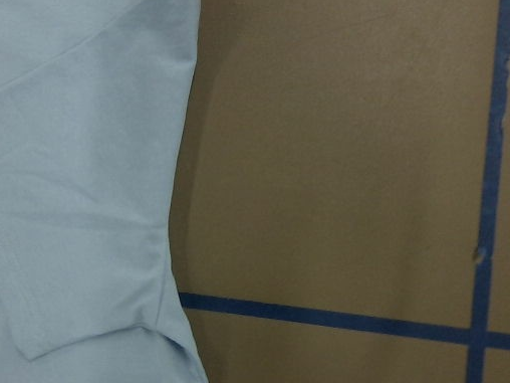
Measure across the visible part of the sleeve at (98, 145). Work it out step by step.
True size ≈ 18.2 cm
Endpoints: (62, 54), (161, 299)
Size in pixels = √((161 - 62)² + (299 - 54)²) = 264 px
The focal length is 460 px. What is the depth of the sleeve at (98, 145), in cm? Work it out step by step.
Distance from the camera = focal length · true size / size in pixels = 460 · 18.2 / 264 = 31.7 cm
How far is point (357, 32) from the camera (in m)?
0.303
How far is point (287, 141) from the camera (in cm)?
30.3
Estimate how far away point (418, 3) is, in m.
0.301
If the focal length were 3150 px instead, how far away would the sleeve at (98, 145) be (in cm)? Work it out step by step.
Distance from the camera = focal length · true size / size in pixels = 3150 · 18.2 / 264 = 217.2 cm
